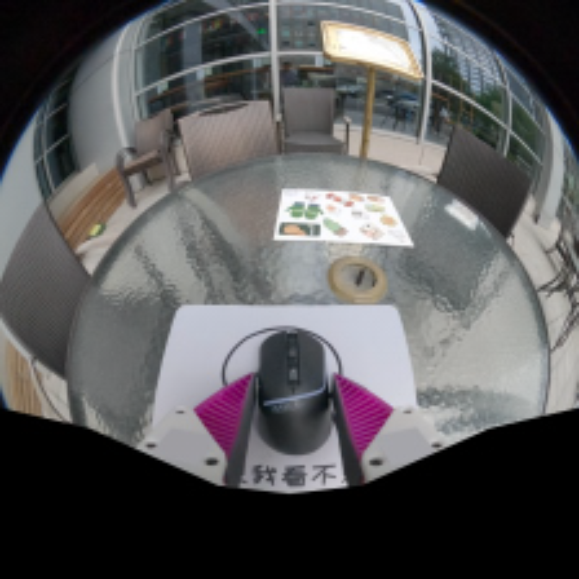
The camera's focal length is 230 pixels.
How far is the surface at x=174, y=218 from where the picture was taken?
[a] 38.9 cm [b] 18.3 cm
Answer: [a] 38.9 cm
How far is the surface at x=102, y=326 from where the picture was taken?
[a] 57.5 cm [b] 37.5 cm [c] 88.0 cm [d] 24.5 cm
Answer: [d] 24.5 cm
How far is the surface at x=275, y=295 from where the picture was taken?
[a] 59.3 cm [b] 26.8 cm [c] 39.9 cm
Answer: [b] 26.8 cm
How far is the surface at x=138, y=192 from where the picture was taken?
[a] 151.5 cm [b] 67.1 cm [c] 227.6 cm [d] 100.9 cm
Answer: [c] 227.6 cm
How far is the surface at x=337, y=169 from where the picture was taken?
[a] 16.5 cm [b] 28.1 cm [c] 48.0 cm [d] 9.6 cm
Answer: [c] 48.0 cm
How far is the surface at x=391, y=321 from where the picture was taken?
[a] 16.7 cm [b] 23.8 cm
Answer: [b] 23.8 cm
